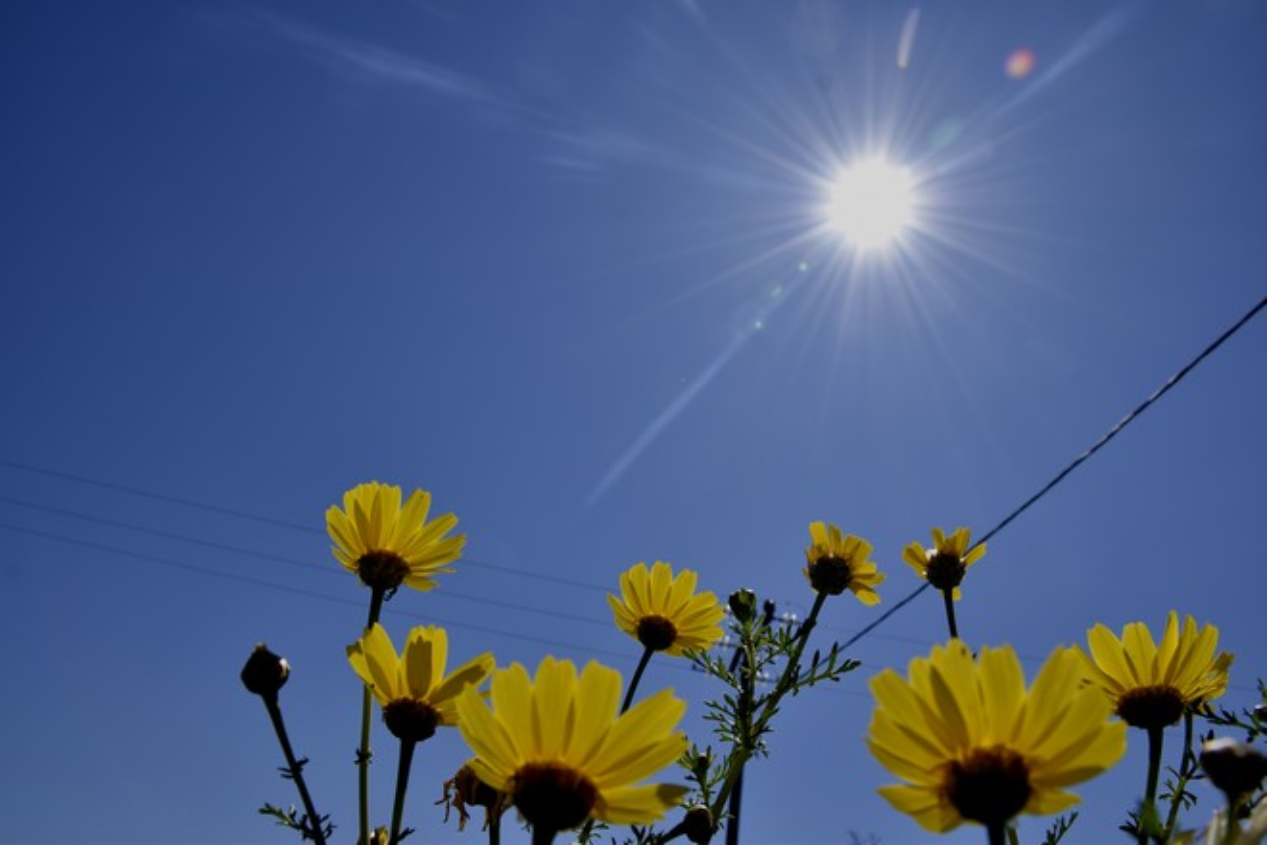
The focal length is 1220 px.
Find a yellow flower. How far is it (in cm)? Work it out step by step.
Position in the image: (989, 736)
Opposite edges: (868, 740), (1125, 730)
Size in the image = √((1125 - 868)² + (740 - 730)²) = 257 px
True size ≈ 4.6 cm
Distance from the camera = focal length × true size / size in the image = 1220 × 4.6 / 257 = 21.8 cm
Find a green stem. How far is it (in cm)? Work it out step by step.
Position in the image: (766, 709)
Opposite edges: (713, 817), (826, 594)
Size in the image = √((826 - 713)² + (817 - 594)²) = 250 px
True size ≈ 7.1 cm
Distance from the camera = focal length × true size / size in the image = 1220 × 7.1 / 250 = 34.6 cm
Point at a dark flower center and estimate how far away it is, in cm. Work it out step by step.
Position in the image: (989, 786)
Opposite edges: (945, 794), (1027, 776)
Size in the image = √((1027 - 945)² + (794 - 776)²) = 84 px
True size ≈ 1.5 cm
Distance from the camera = focal length × true size / size in the image = 1220 × 1.5 / 84 = 21.8 cm
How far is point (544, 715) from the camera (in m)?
0.232
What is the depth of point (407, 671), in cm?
27.3
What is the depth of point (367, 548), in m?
0.345
